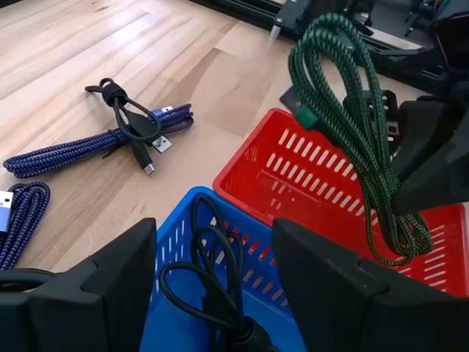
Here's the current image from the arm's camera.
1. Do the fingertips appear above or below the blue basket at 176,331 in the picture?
above
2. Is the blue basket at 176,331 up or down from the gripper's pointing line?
down
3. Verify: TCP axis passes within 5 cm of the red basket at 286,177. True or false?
false
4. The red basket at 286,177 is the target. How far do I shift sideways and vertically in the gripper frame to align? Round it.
right: 7 cm; down: 4 cm
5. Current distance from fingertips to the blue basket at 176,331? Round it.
11 cm
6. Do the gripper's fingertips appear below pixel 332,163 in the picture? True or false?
true
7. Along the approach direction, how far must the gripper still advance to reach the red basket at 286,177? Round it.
16 cm
